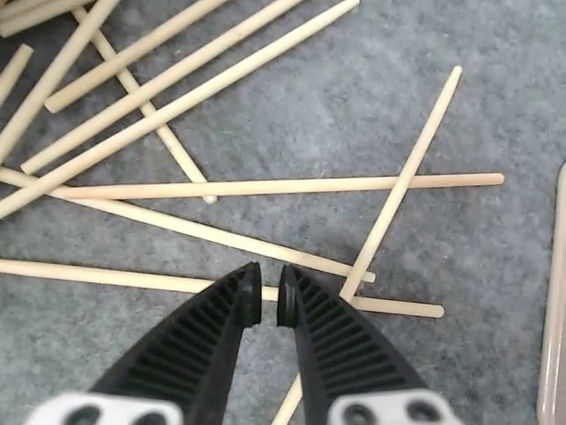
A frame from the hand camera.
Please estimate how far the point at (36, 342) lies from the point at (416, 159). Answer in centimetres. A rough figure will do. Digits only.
18
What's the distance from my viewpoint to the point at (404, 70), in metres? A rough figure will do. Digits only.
0.19
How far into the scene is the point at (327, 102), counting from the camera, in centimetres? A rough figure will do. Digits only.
18
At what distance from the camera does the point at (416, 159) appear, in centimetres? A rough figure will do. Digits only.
18
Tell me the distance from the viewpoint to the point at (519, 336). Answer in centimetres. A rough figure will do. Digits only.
19
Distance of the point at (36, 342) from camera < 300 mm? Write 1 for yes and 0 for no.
1
